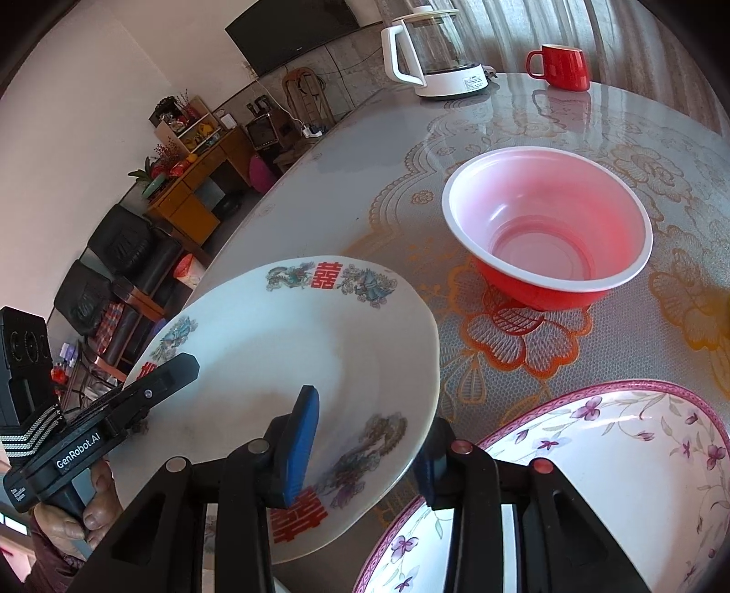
Measured from the camera, the red bowl @ x=548, y=228 is 15 centimeters away.
The distance between the lens and pixel x=132, y=304 is 170 centimeters.
As for pixel x=591, y=310 and pixel x=126, y=277, the farther away is pixel x=126, y=277.
Straight-line distance, pixel x=294, y=280 to the red bowl @ x=548, y=228: 17 centimeters.
Pixel x=171, y=241 is at a depth of 190 centimeters.
Along the camera's viewing axis, pixel x=435, y=347 is 11 centimeters out.
As for pixel x=305, y=437 and pixel x=294, y=280, the farther away is pixel x=294, y=280.
